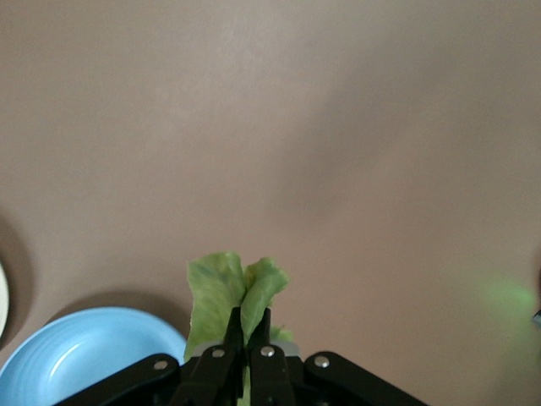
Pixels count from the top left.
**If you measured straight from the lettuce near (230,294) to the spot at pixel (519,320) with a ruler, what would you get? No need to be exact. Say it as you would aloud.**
Fifty-seven centimetres.

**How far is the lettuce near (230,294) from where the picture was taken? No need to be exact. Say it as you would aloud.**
Fifteen centimetres.

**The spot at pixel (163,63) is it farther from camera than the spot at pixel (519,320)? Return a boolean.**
False

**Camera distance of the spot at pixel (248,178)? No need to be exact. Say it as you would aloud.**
Thirty-eight centimetres.

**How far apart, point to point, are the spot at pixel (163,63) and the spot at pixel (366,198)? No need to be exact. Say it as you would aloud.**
Twenty-nine centimetres.

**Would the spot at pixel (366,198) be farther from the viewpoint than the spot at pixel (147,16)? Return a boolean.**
True

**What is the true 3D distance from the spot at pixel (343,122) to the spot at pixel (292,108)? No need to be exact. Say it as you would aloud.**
Seven centimetres.

